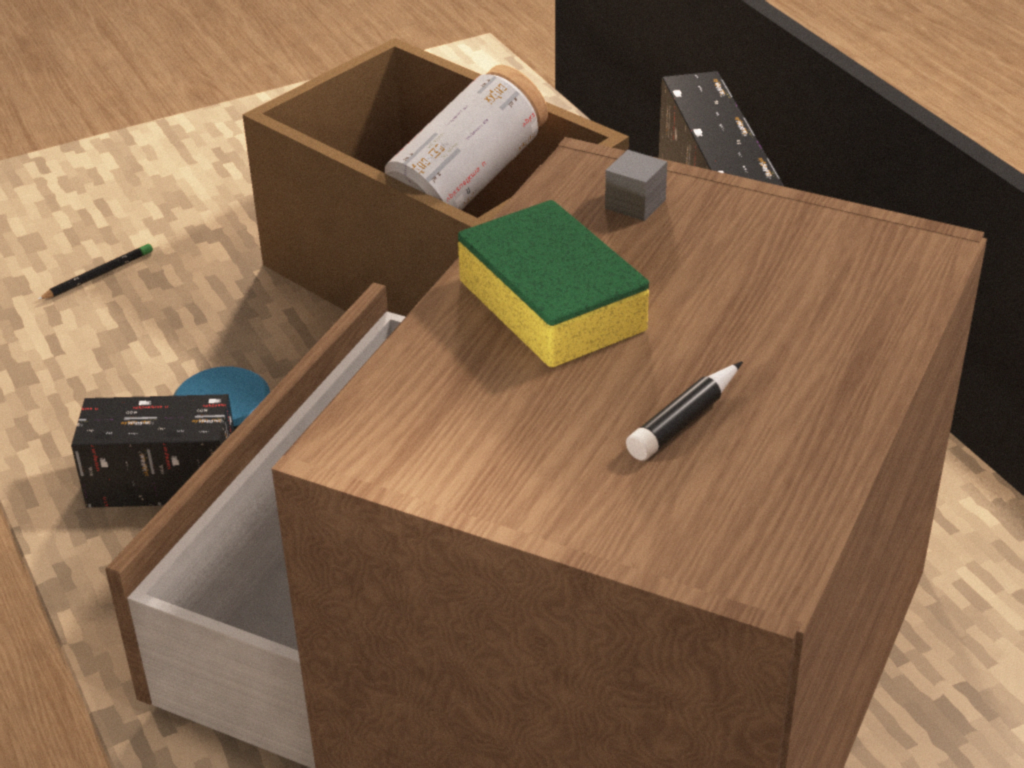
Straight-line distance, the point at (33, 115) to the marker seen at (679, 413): 3019 millimetres.
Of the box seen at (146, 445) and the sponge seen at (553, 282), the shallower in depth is the sponge.
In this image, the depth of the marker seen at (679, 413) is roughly 948 millimetres.
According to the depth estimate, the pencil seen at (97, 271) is 1635 millimetres from the camera.
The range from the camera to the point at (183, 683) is 1160 millimetres.
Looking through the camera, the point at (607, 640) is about 896 millimetres away.
